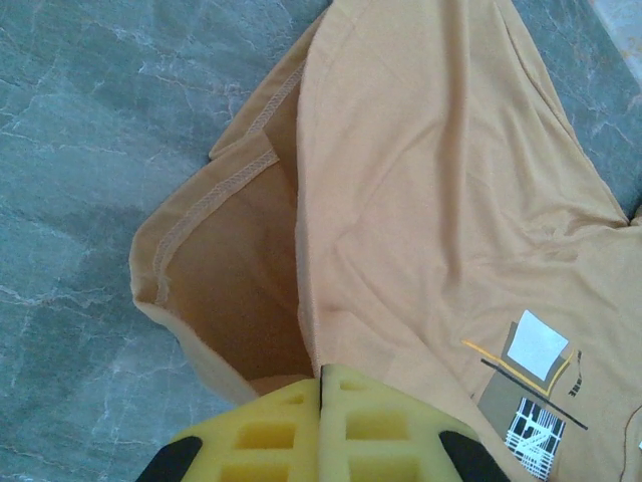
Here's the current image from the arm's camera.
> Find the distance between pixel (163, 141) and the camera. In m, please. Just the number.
0.199
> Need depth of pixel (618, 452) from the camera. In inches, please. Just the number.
16.2
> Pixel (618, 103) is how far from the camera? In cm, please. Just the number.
38.9
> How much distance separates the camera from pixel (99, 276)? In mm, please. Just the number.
188
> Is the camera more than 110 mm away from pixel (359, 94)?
Yes.
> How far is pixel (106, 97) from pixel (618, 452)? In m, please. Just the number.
0.554
